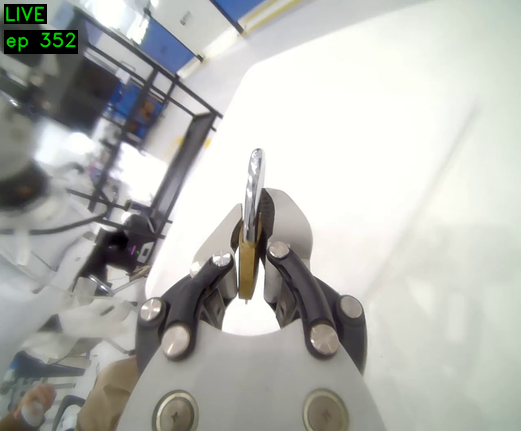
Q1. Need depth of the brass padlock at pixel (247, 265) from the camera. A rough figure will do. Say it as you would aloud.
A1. nine centimetres

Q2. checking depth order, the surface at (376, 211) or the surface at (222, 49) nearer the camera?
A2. the surface at (376, 211)

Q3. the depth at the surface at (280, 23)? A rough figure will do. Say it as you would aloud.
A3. one hundred eighty-five centimetres

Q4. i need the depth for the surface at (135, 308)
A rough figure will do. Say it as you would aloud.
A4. one hundred thirty-seven centimetres

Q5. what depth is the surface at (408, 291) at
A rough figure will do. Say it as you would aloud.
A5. thirteen centimetres

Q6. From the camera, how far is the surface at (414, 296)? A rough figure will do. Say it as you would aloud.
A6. thirteen centimetres

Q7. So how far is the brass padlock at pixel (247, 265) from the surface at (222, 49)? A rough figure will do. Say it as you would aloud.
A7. three hundred eighty centimetres

